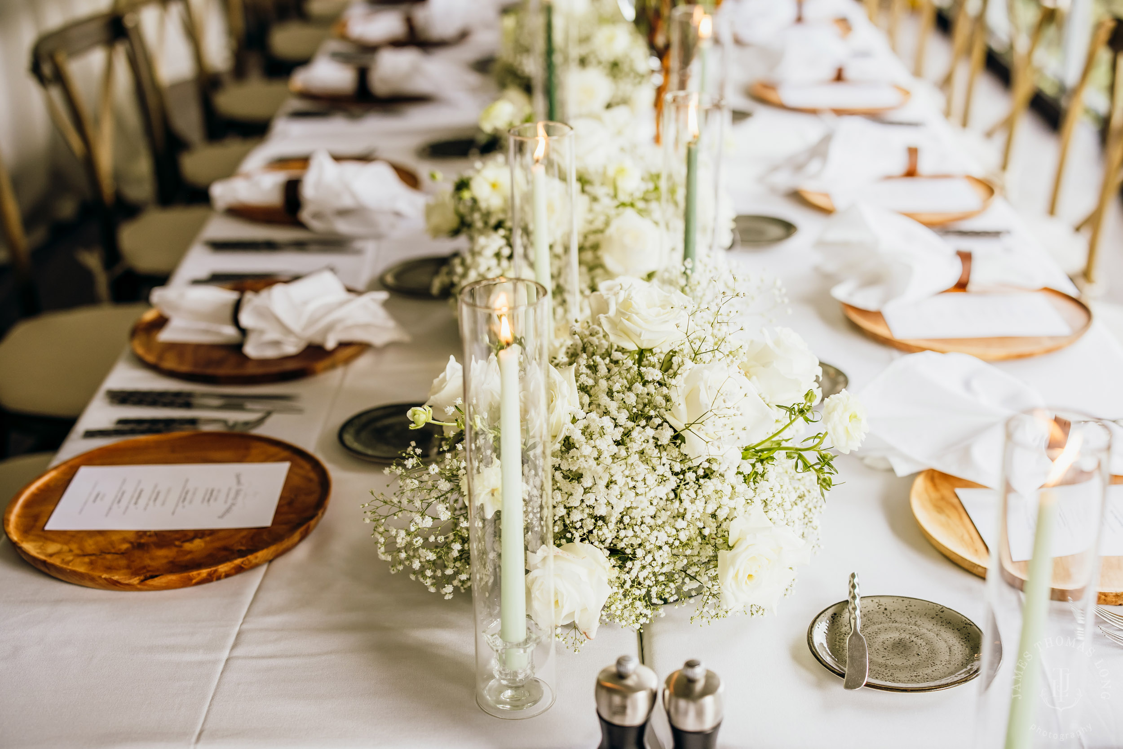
Q: Tell me the distance from the camera to the fork located at (172, 427). Report lengths in metres.
A: 1.78 m.
Q: Which has the larger distance to the camera, the speckled ceramic plate located at (902, 642) or the white menu card located at (172, 496)?
A: The white menu card.
Q: Is the folded white napkin located at (279, 316) more than 4 m from where the picture was taken?
A: No.
Q: If you measured straight from the tall glass cylinder vase located at (510, 493) to the fork located at (172, 427) with a ruler, what would you get (metres)?
A: 0.67 m.
Q: From where the camera stands, is the wooden charger plate located at (984, 345) or the tall glass cylinder vase located at (510, 493) closer?
A: The tall glass cylinder vase.
